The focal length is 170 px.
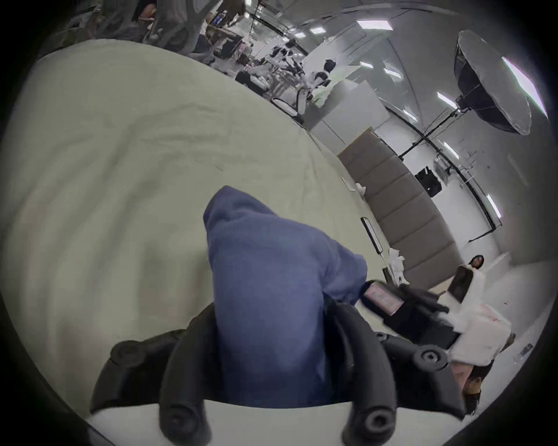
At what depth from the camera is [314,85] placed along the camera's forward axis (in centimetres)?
205.6

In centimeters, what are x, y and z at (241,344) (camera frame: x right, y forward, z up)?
(-1.6, 5.8, -5.2)

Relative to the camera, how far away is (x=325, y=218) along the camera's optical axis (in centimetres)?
34.5

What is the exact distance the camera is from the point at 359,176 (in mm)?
1017

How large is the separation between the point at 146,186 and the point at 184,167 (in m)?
0.054

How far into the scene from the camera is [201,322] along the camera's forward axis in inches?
2.69

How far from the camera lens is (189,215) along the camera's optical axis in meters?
0.137

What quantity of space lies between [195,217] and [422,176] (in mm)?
5713

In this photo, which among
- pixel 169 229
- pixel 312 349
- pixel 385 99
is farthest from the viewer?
pixel 385 99

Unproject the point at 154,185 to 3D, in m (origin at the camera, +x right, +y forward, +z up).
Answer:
(-0.116, 0.123, 0.035)

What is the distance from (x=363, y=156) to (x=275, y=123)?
78.6 centimetres

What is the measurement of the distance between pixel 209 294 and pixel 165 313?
0.037 metres

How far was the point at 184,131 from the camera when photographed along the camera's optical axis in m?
0.187

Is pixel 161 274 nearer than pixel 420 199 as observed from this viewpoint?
Yes

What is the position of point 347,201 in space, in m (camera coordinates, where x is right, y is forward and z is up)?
(0.256, 0.590, 0.085)

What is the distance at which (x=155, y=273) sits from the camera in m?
0.092

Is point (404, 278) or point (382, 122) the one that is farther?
point (382, 122)

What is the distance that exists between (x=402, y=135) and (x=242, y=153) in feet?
25.818

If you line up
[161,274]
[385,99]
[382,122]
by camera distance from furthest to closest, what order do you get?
[385,99], [382,122], [161,274]

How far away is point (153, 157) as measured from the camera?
133 millimetres

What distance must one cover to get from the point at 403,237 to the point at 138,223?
101.9cm

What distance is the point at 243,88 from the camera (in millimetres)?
606

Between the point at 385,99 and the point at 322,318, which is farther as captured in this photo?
the point at 385,99
